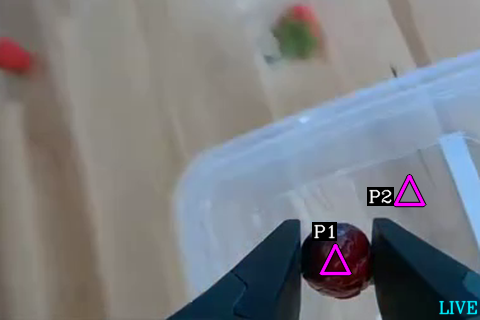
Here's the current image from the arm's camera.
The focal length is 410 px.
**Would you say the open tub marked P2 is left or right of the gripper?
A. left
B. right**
B

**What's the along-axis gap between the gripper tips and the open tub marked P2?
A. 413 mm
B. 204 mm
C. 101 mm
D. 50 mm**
C

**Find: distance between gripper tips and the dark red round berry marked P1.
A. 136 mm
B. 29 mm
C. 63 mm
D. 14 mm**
D

